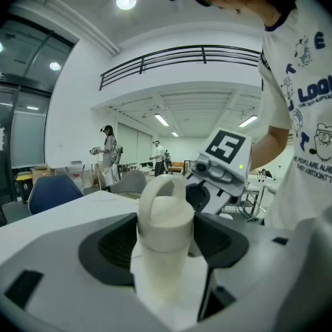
What's the range from the camera to point column 90, row 101? 2.12 m from the camera.
the depth at point column 191, row 105? Its depth is about 2.75 m.
What's the distance to point column 228, row 162 from the camera position? Around 0.13 m.
How far back from the lens is point column 84, row 148? Estimated at 2.25 m.
I'd like to know which is nearer the camera: point column 101, row 108 or point column 120, row 124. I'd say point column 101, row 108.
Tell me how far it is between point column 101, row 108 and point column 130, row 168. Close to 2.54 m.
What is the Euclidean distance between point column 84, row 148 and point column 90, row 101? That's roughly 1.42 m.
So how far is point column 191, row 105 from point column 228, row 162? About 3.32 m, straight-line.
